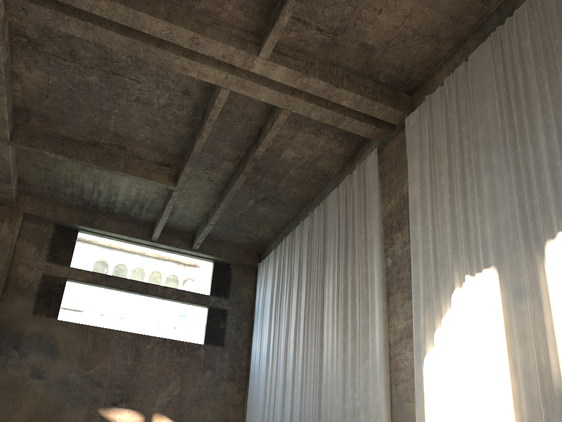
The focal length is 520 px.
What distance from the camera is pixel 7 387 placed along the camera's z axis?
561 inches

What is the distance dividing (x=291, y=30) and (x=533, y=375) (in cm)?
758

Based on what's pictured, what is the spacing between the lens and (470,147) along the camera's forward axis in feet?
30.3

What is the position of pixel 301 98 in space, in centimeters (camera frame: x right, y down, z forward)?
(43, -238, 1146)

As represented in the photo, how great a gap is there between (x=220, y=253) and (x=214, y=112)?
7610 millimetres

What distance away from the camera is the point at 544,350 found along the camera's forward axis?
6575 millimetres

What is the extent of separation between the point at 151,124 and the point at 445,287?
8319mm

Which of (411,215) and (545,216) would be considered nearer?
(545,216)

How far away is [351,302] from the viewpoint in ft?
37.7

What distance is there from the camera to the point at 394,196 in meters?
11.4

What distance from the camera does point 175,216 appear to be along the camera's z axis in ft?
56.7

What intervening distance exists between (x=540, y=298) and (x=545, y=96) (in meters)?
3.09

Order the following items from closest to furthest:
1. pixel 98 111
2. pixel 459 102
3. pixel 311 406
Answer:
pixel 459 102 → pixel 311 406 → pixel 98 111

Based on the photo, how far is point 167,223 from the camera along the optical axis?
58.3 ft

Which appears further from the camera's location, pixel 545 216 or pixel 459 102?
pixel 459 102

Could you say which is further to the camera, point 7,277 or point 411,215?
point 7,277

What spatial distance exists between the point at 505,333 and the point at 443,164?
3.68 m

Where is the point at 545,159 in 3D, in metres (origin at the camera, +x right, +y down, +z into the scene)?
(3.74, -0.71, 7.49)

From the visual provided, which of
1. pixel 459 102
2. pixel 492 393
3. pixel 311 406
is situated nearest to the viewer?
pixel 492 393

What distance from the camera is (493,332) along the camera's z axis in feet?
24.4

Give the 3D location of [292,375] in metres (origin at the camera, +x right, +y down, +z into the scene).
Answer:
(0.30, 4.34, 13.36)

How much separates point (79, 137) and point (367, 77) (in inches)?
299

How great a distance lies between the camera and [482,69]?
9.51m
